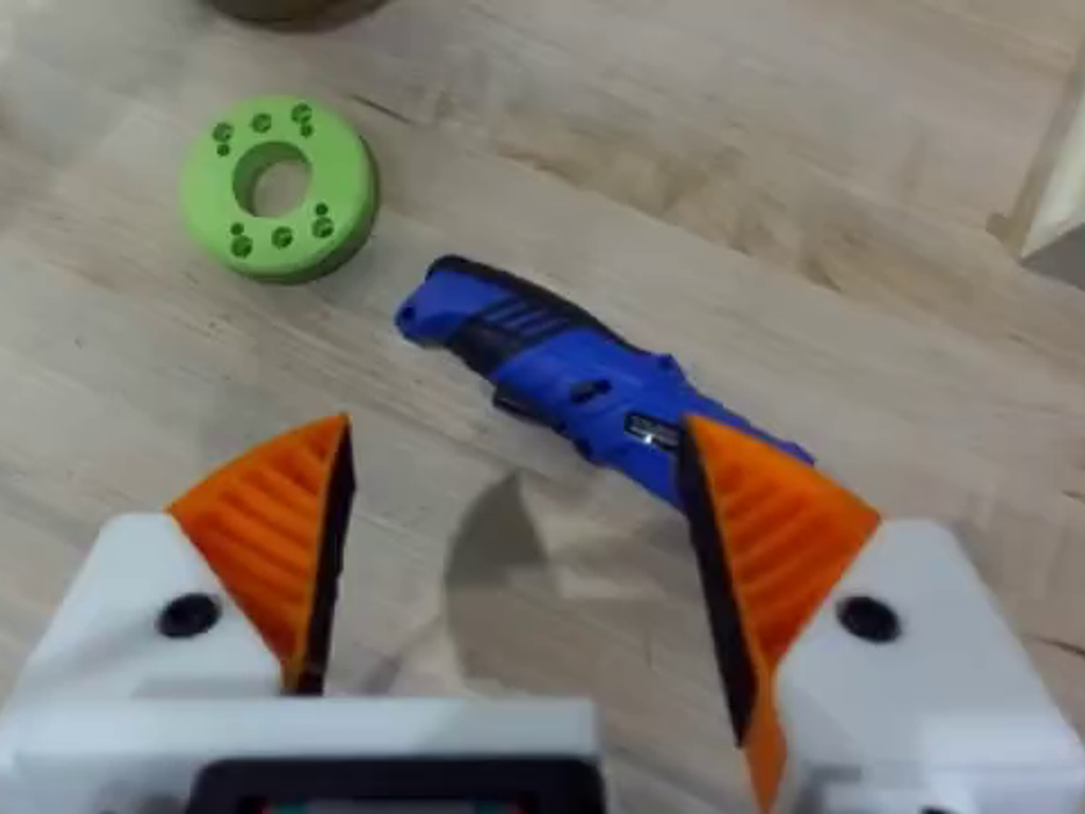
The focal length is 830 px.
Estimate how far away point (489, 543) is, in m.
0.366
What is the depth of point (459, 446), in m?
0.374
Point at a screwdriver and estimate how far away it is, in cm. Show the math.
Location: (554, 385)
Endpoints: (570, 442), (630, 343)
Apparent span = √((630 − 570)² + (442 − 343)²) = 116 px
Actual span ≈ 4.8 cm
Depth = focal length × actual span ÷ apparent span = 830 × 4.8 ÷ 116 = 34.3 cm
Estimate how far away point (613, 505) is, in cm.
36.4
